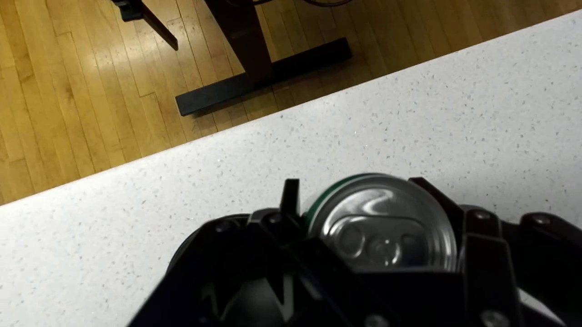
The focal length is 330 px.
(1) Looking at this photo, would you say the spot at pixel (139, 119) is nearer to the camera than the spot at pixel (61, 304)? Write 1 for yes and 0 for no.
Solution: 0
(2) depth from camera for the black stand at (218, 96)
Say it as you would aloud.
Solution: One hundred thirteen centimetres
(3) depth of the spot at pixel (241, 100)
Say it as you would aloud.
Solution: One hundred nineteen centimetres
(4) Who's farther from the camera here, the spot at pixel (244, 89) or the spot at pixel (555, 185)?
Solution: The spot at pixel (244, 89)
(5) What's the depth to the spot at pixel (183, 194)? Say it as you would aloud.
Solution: Thirty-one centimetres
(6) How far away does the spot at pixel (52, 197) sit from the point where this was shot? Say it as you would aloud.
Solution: Thirty-one centimetres
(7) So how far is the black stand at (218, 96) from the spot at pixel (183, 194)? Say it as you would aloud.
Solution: Eighty-seven centimetres
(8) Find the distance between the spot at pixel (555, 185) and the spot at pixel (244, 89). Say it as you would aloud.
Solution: Ninety-five centimetres
